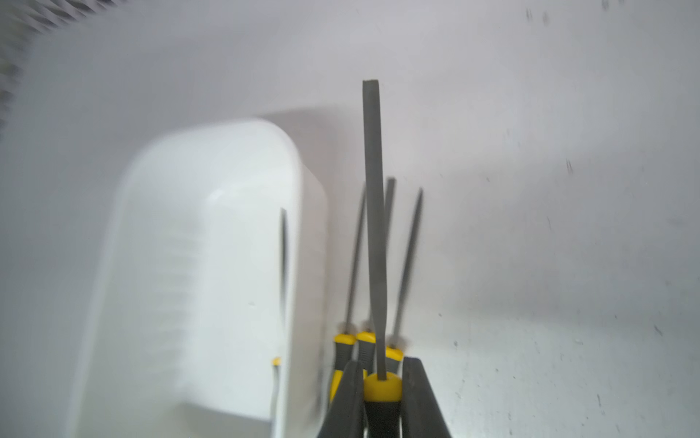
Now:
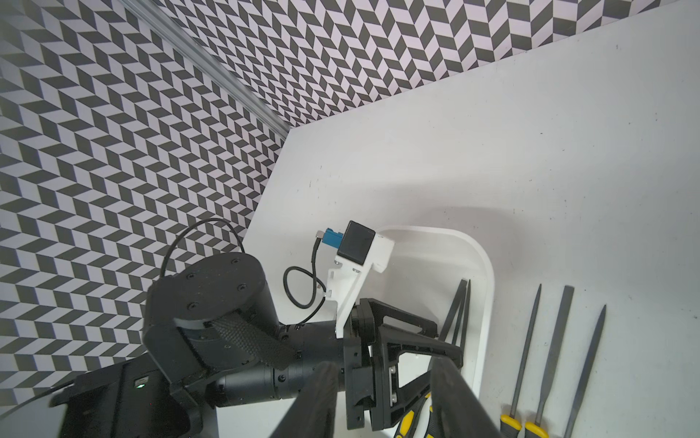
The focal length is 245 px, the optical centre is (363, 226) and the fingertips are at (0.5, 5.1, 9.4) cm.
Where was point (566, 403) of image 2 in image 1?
[394, 298]
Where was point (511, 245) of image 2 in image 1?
[333, 144]
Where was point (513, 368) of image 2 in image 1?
[345, 283]
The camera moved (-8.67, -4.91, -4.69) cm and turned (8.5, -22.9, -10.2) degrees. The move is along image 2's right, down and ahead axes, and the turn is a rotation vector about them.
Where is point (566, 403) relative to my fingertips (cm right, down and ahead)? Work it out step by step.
In image 1: (394, 298)
Lens distortion: small
Without the rotation = (394, 298) rotated by (-8.5, 22.9, 10.2) degrees = (490, 369)
Shift in x = 490 - 566 = -76 px
Pixels from centre = 490 - 363 = 127 px
Depth = (focal length * move right - pixels from centre * move ahead) / shift = (245 * (-8.67) - 127 * (-4.69)) / (-76) = (-2124.15 - (-595.63)) / (-76) = -1528.52 / (-76) = 20.1 cm
Right of the camera: about 16.7 cm
Down from the camera: about 13.6 cm
From the fingertips = (right, down, depth) - fingertips = (16.7, 13.6, 20.1) - (0.5, 5.1, 9.4) = (16.2, 8.5, 10.7) cm
Between the fingers? no
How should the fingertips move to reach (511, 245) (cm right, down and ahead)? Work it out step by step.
In image 1: (333, 144)
Lens distortion: small
Without the rotation = (333, 144) rotated by (-8.5, 22.9, 10.2) degrees = (444, 185)
Shift in x = 444 - 511 = -67 px
Pixels from centre = 444 - 363 = 81 px
Depth = (focal length * move right - pixels from centre * move ahead) / shift = (245 * (-8.67) - 81 * (-4.69)) / (-67) = (-2124.15 - (-379.89)) / (-67) = -1744.26 / (-67) = 26.0 cm
Right of the camera: about 15.6 cm
Down from the camera: about 1.8 cm
From the fingertips = (right, down, depth) - fingertips = (15.6, 1.8, 26.0) - (0.5, 5.1, 9.4) = (15.1, -3.3, 16.6) cm
Between the fingers? no
